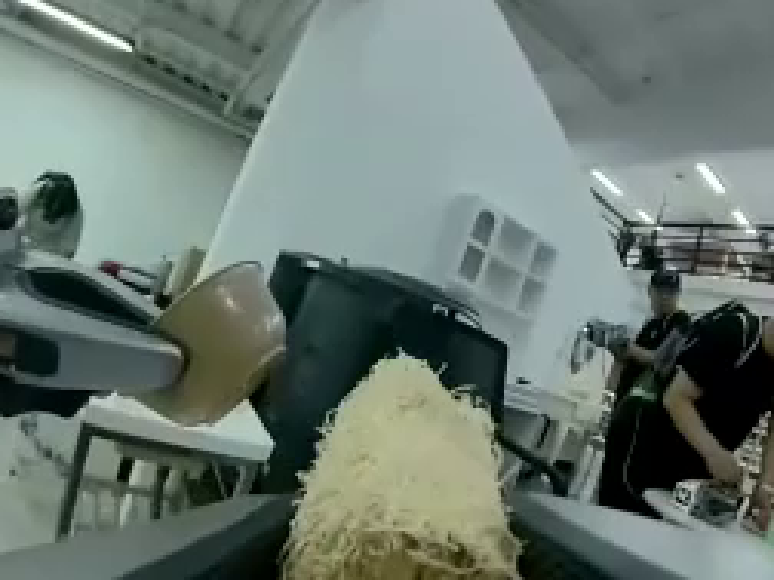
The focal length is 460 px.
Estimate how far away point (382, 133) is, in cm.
291.2
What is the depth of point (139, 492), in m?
1.544
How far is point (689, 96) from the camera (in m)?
6.119
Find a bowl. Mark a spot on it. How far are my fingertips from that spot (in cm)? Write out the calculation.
Where the fingertips would meet: pixel (374, 489), depth ≈ 10.7 cm
Bowl: pixel (219, 336), depth ≈ 23.1 cm
Forward = object depth - fingertip depth = 23.1 - 10.7 = 12.4 cm
Right of the fingertips ≈ -8.8 cm
Down from the fingertips ≈ -1.9 cm
Straight-line distance = √(forward² + right² + down²) = √(12.4² + (-8.8)² + (-1.9)²) = 15.3 cm
